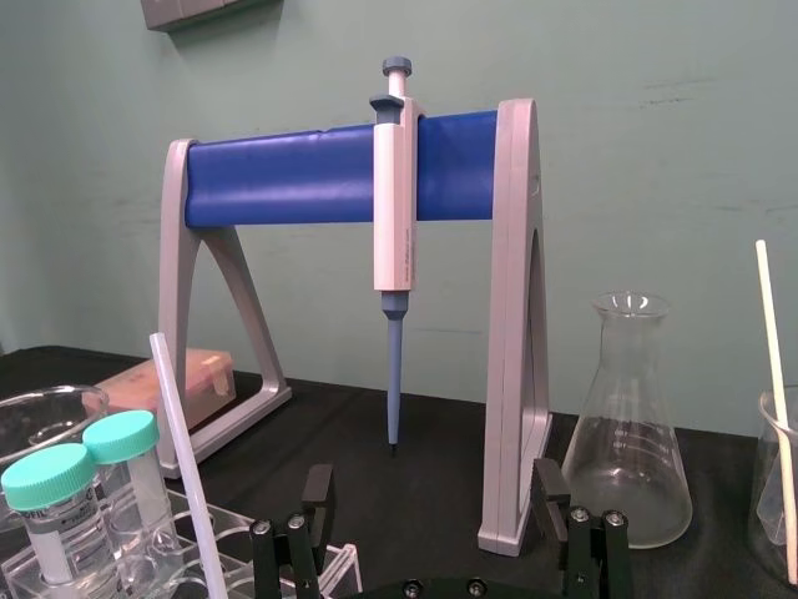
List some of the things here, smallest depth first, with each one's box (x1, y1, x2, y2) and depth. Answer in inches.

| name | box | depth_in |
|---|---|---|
| white plastic stick | [150, 332, 228, 599] | 8.1 |
| vial with teal cap | [0, 443, 126, 599] | 8.5 |
| vial with teal cap | [82, 411, 177, 555] | 9.7 |
| glass beaker | [748, 386, 798, 584] | 11.0 |
| glass erlenmeyer flask | [564, 292, 692, 549] | 11.5 |
| pipette | [370, 56, 421, 454] | 11.7 |
| blue pipette stand | [158, 100, 550, 555] | 12.1 |
| glass beaker | [0, 386, 108, 563] | 12.3 |
| orange plastic box | [96, 348, 236, 428] | 20.6 |

